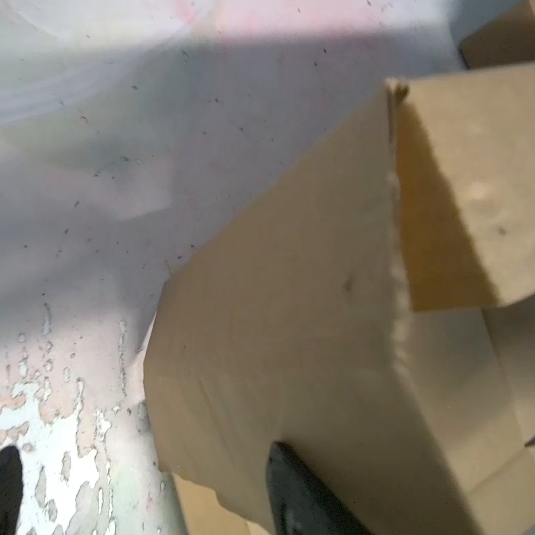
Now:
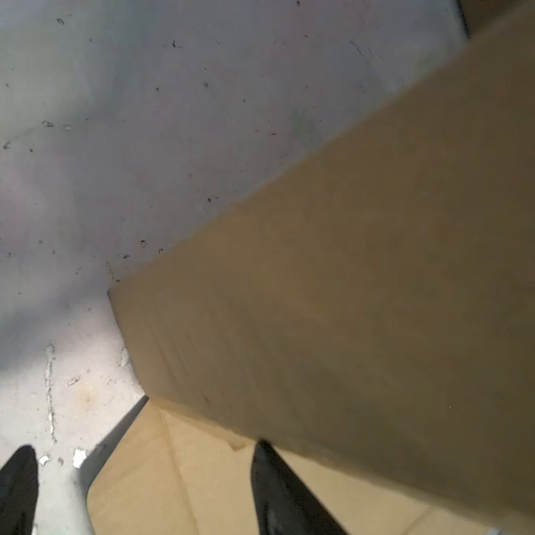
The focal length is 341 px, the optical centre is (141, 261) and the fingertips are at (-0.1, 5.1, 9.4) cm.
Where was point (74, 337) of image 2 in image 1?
[140, 316]
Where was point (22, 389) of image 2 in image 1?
[102, 352]
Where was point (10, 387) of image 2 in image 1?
[94, 349]
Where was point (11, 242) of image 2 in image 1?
[98, 242]
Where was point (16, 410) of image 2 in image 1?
[98, 367]
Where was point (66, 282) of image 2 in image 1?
[135, 273]
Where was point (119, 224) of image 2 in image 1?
[175, 232]
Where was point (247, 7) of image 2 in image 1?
[273, 70]
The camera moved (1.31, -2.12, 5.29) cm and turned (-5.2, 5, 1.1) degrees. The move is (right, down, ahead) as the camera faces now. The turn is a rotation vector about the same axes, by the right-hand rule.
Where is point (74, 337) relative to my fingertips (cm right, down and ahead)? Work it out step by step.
Match in image 1: (140, 316)
Lens distortion: small
Corrected for the turn = (140, 316) rotated by (5.2, -5, -1.1) degrees = (111, 285)
Parallax in y = 285 − 337 = -52 px
Pixels from centre = 285 − 261 = 24 px
Depth = (focal length × move down − pixels from centre × move ahead) ÷ parallax = (341 × (-2.12) − 24 × 5.29) ÷ (-52) = (-722.92 − 126.96) ÷ (-52) = -849.88 ÷ (-52) = 16.3 cm
Right of the camera ≈ -3.2 cm
Down from the camera ≈ 3.4 cm
From the fingertips = (right, down, depth) − fingertips = (-3.2, 3.4, 16.3) − (-0.1, 5.1, 9.4) = (-3.1, -1.7, 6.9) cm
If I closed now, would that point be between the fingertips? no
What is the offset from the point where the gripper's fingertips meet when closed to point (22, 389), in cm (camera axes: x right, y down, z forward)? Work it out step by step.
Match in image 1: (102, 352)
Lens distortion: small
Corrected for the turn = (102, 352) rotated by (5.2, -5, -1.1) degrees = (74, 322)
Parallax in y = 322 − 389 = -67 px
Pixels from centre = 322 − 261 = 61 px
Depth = (focal length × move down − pixels from centre × move ahead) ÷ parallax = (341 × (-2.12) − 61 × 5.29) ÷ (-67) = (-722.92 − 322.69) ÷ (-67) = -1045.61 ÷ (-67) = 15.6 cm
Right of the camera ≈ -5.5 cm
Down from the camera ≈ 5.5 cm
From the fingertips = (right, down, depth) − fingertips = (-5.5, 5.5, 15.6) − (-0.1, 5.1, 9.4) = (-5.4, 0.4, 6.2) cm
If I closed now, would that point be between the fingertips? no
